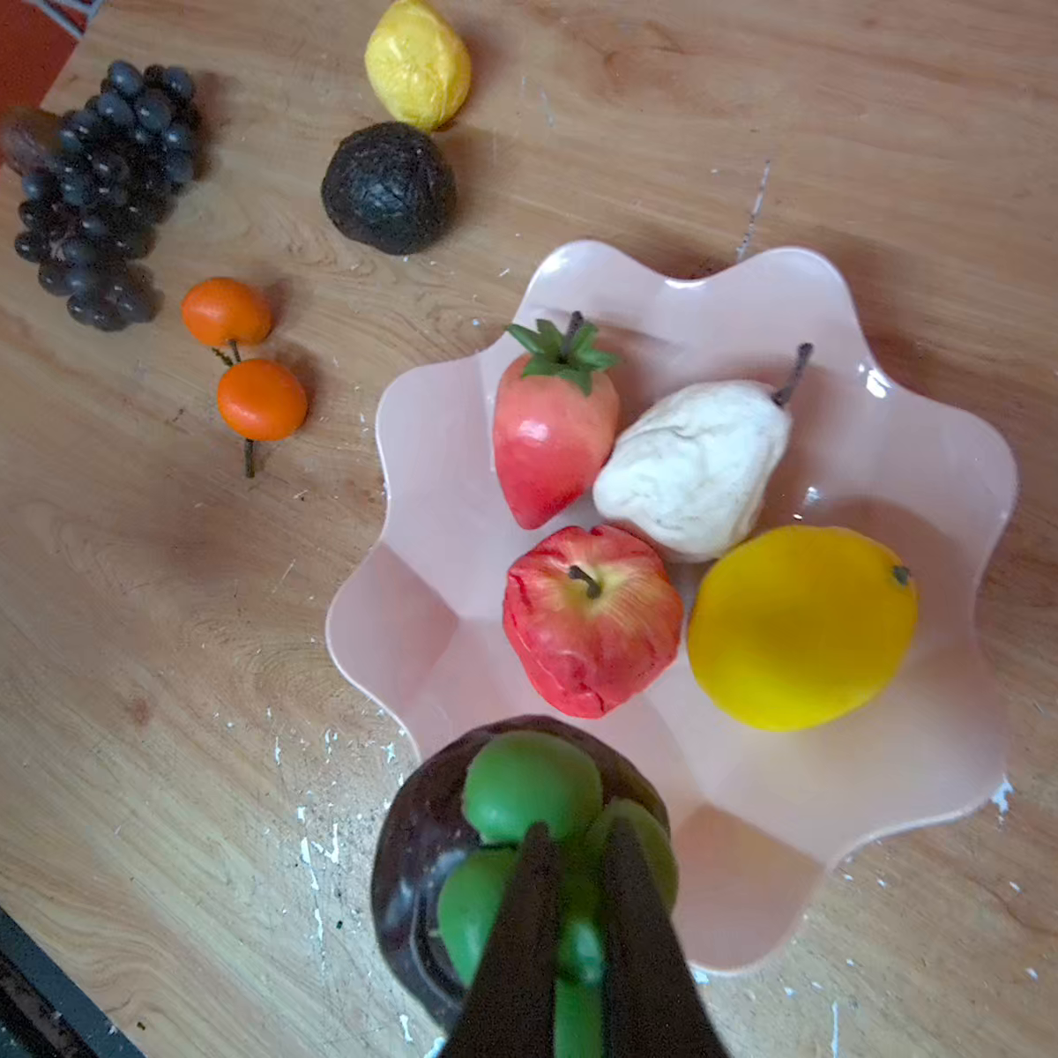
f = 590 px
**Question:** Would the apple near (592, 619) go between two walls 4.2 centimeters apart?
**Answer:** No.

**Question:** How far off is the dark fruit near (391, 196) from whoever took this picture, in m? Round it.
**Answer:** 0.31 meters.

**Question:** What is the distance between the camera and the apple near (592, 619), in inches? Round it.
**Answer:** 8 inches.

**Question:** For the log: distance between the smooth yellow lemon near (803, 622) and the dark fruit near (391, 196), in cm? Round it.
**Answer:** 28 centimeters.

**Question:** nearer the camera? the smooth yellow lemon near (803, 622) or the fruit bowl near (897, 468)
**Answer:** The smooth yellow lemon.

